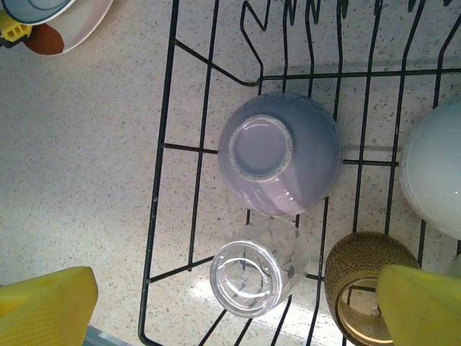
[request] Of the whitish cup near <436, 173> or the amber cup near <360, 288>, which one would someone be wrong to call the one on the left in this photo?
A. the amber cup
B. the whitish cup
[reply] B
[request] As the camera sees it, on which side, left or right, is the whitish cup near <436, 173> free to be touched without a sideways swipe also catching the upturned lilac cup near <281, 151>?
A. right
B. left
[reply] A
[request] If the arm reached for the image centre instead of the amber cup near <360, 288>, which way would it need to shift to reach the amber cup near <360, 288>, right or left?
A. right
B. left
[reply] A
